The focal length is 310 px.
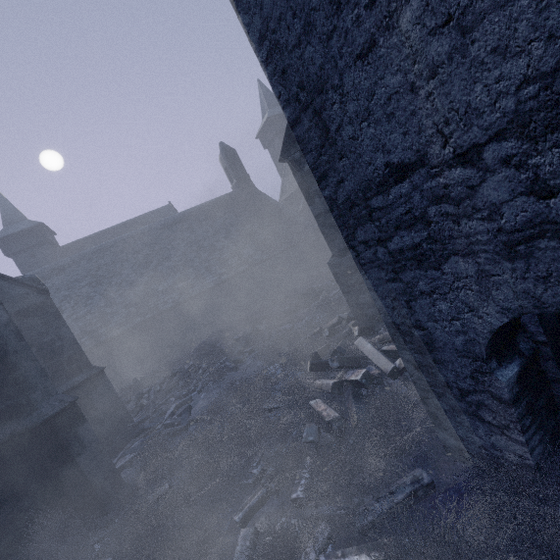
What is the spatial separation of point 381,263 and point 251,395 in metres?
5.10

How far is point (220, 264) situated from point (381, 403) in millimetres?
17451

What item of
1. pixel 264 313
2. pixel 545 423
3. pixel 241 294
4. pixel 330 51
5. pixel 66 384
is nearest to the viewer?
pixel 330 51

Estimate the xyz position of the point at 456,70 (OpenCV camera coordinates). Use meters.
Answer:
(0.99, -1.17, 1.74)

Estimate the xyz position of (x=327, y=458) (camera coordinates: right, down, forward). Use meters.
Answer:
(0.60, 2.26, 3.89)

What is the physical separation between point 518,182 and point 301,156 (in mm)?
5571

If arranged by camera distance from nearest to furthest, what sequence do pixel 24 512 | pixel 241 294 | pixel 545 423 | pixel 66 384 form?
pixel 545 423 → pixel 24 512 → pixel 66 384 → pixel 241 294

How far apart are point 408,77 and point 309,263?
20060 mm

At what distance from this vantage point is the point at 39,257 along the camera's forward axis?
31.4 meters

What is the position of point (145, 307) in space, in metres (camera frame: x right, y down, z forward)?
(-7.78, 1.62, 18.59)

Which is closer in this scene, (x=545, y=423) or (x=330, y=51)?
(x=330, y=51)

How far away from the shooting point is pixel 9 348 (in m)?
5.42

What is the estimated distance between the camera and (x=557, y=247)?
1.69 m

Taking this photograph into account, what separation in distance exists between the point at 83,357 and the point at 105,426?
1940 millimetres

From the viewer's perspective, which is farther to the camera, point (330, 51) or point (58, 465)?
point (58, 465)

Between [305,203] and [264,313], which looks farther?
[305,203]

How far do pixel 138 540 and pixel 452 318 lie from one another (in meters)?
5.01

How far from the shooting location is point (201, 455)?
594 centimetres

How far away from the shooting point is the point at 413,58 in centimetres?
191

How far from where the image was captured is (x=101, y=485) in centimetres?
558

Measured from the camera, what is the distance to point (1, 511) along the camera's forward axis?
5093 millimetres

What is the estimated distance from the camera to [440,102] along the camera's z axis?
1884 mm

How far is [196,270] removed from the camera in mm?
20489
